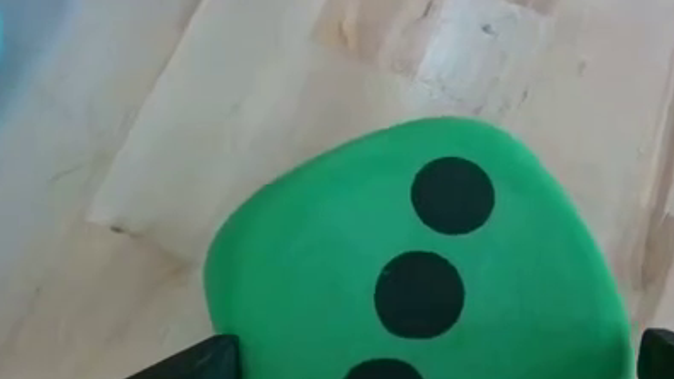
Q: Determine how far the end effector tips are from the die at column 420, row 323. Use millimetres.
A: Around 11 millimetres to the die at column 420, row 323.
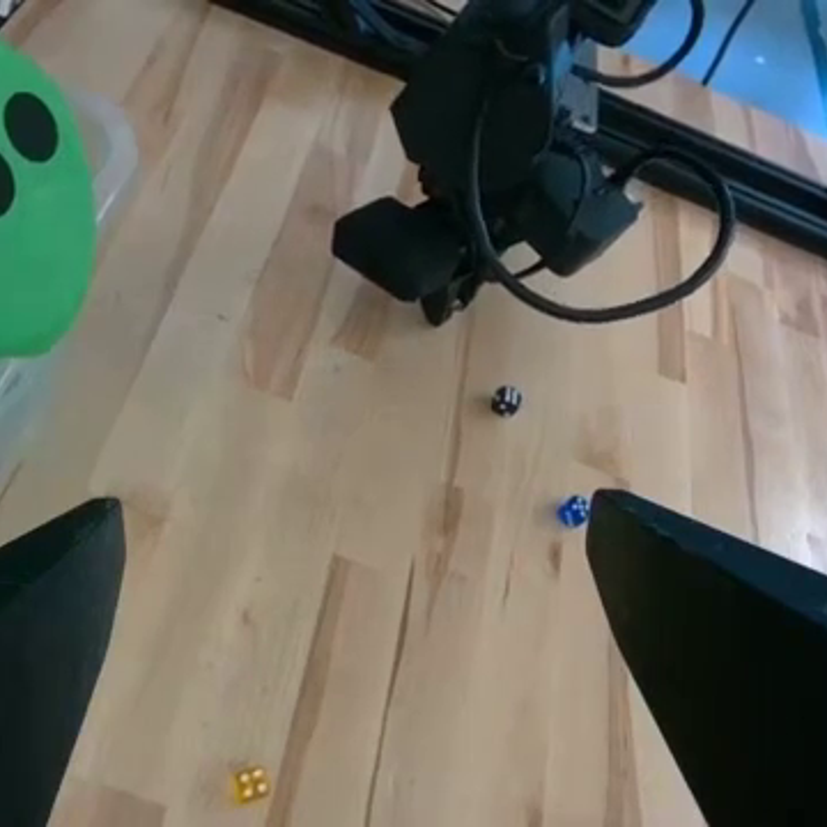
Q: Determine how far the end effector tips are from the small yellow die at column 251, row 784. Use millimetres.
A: Around 267 millimetres to the small yellow die at column 251, row 784.
